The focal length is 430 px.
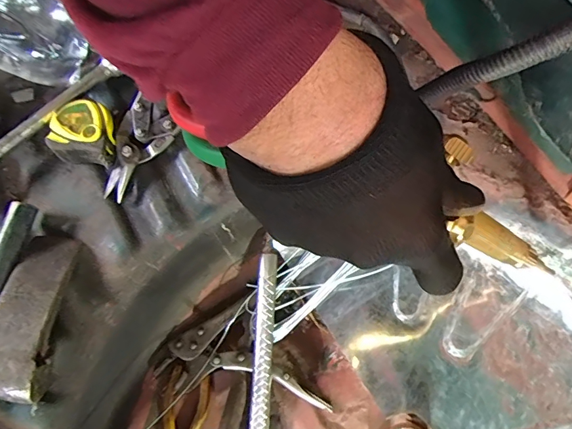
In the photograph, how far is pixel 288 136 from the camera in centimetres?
17.1

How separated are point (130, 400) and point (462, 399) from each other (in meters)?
0.38

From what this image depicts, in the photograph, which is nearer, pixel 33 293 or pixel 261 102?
pixel 261 102

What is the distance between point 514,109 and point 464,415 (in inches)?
12.98

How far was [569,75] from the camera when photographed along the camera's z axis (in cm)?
24.2

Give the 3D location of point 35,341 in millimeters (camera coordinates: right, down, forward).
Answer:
(-226, 115, 389)

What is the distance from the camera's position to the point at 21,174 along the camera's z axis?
0.50 metres

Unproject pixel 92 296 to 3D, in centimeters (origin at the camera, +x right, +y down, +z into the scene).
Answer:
(-19.8, 8.3, 43.9)

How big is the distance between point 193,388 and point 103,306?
5.90 inches

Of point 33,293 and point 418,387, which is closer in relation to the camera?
point 33,293

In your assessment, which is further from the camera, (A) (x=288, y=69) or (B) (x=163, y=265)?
(B) (x=163, y=265)

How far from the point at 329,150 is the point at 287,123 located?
0.02 meters

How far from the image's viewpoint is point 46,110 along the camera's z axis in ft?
1.57

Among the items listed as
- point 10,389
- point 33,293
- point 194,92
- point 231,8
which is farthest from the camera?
point 33,293

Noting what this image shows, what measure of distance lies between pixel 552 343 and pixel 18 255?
59.9cm

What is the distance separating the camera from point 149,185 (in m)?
0.48

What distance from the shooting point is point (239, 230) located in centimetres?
52.4

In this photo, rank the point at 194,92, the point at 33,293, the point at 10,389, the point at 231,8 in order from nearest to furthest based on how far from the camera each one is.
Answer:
the point at 231,8
the point at 194,92
the point at 10,389
the point at 33,293

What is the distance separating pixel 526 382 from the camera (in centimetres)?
49.7

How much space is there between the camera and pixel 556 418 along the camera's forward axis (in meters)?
0.48

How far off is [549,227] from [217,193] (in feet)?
1.16

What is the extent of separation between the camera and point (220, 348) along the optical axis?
0.53 m

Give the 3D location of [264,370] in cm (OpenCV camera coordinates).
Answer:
(-2.5, 18.0, 49.5)
